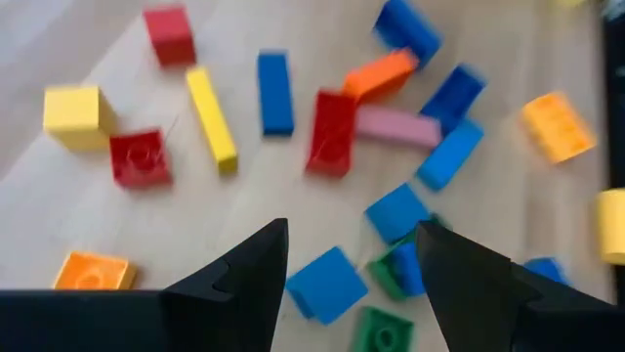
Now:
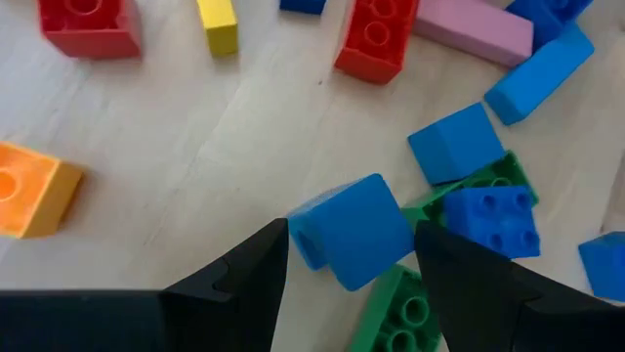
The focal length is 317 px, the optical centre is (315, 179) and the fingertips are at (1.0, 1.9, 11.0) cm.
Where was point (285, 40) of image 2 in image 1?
[269, 155]
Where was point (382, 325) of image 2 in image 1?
[364, 350]
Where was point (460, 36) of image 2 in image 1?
[388, 138]
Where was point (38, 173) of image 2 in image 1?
[114, 272]
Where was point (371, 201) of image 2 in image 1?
[336, 261]
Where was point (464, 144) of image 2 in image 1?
[400, 212]
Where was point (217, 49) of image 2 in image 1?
[223, 170]
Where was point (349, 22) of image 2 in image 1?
[311, 140]
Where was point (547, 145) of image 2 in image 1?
[467, 203]
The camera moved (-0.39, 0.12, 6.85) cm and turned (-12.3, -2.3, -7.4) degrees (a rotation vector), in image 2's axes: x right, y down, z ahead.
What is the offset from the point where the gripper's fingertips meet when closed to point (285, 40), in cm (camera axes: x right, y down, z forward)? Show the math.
Same point in image 1: (269, 155)
Lens distortion: small
Corrected for the turn = (269, 155) rotated by (12.3, 2.3, 7.4) degrees = (288, 80)
Parallax in y = 80 − 40 = 40 px
Pixels from centre = 80 − 179 = -99 px
Depth = (focal length × move down − pixels from centre × move ahead) ÷ parallax = (317 × 0.12 − (-99) × 6.85) ÷ 40 = (38.04 − (-678.15)) ÷ 40 = 716.19 ÷ 40 = 17.9 cm
Right of the camera = (x − centre x) × depth ÷ focal length = (285 − 315) × 17.9 ÷ 317 = -1.7 cm
Down from the camera = (y − centre y) × depth ÷ focal length = (40 − 179) × 17.9 ÷ 317 = -7.8 cm
From the fingertips = (right, down, depth) − fingertips = (-1.7, -7.8, 17.9) − (1.0, 1.9, 11.0) = (-2.7, -9.7, 6.9) cm
Would closing now pinch that exact spot? no
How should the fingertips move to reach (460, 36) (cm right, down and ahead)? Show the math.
Same point in image 1: (388, 138)
Lens distortion: small
Corrected for the turn = (388, 138) rotated by (12.3, 2.3, 7.4) degrees = (415, 77)
Parallax in x = 415 − 460 = -45 px
Pixels from centre = 415 − 315 = 100 px
Depth = (focal length × move right − pixels from centre × move ahead) ÷ parallax = (317 × (-0.39) − 100 × 6.85) ÷ (-45) = (-123.63 − 685) ÷ (-45) = -808.63 ÷ (-45) = 18.0 cm
Right of the camera = (x − centre x) × depth ÷ focal length = (460 − 315) × 18.0 ÷ 317 = 8.2 cm
Down from the camera = (y − centre y) × depth ÷ focal length = (36 − 179) × 18.0 ÷ 317 = -8.1 cm
From the fingertips = (right, down, depth) − fingertips = (8.2, -8.1, 18.0) − (1.0, 1.9, 11.0) = (7.2, -10.0, 7.0) cm
Would closing now pinch that exact spot? no
